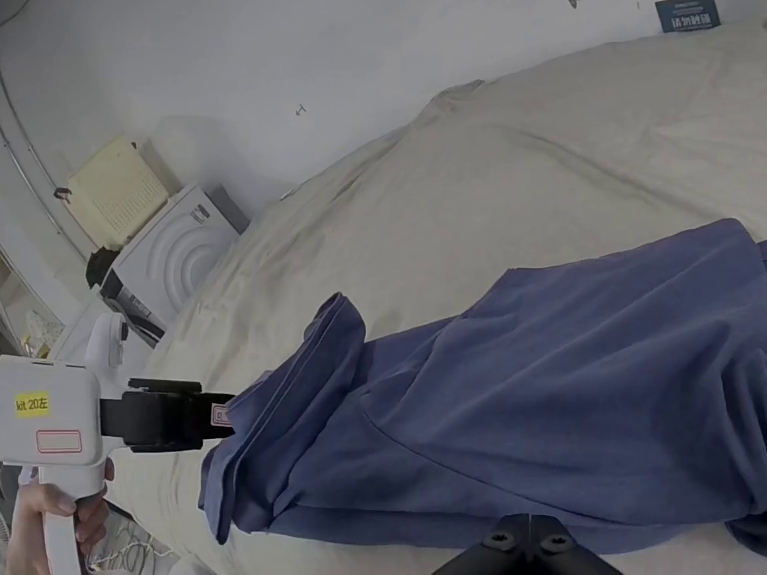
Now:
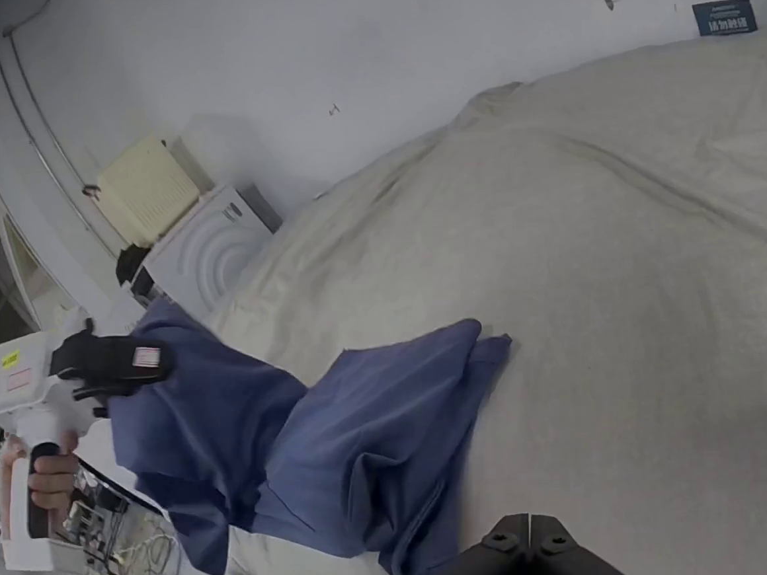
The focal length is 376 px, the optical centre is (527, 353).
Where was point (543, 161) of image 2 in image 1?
[494, 154]
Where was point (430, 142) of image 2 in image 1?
[391, 140]
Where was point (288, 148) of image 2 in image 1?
[255, 148]
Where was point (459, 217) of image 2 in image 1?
[410, 211]
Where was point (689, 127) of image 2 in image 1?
[637, 116]
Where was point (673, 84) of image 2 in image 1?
[628, 77]
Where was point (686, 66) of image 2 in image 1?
[643, 60]
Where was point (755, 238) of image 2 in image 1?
[692, 216]
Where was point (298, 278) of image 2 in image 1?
[259, 276]
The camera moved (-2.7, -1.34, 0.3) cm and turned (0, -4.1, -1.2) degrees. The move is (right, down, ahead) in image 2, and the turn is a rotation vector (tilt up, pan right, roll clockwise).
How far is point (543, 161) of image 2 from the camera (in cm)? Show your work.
Match in image 1: (494, 154)
Lens distortion: too large to triangulate
Estimated depth ~ 45.6 cm
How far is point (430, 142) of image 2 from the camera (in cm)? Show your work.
Match in image 1: (391, 140)
Lens distortion: too large to triangulate
Estimated depth ~ 81.9 cm
